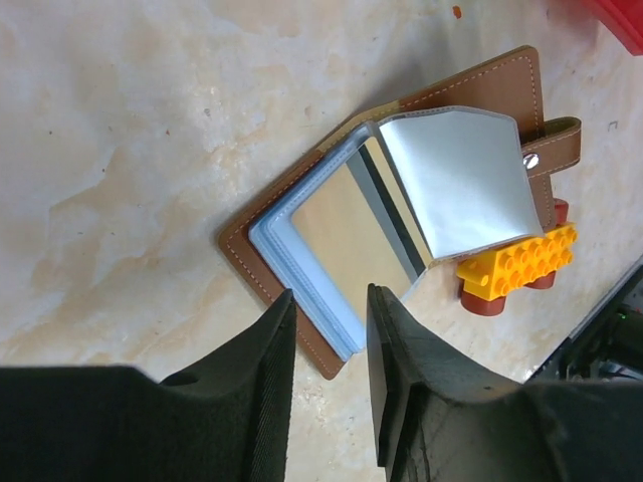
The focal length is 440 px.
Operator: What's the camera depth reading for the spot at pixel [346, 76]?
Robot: 18.2 centimetres
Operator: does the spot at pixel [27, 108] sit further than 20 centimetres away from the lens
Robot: no
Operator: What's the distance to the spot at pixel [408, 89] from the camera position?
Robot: 20.5 centimetres
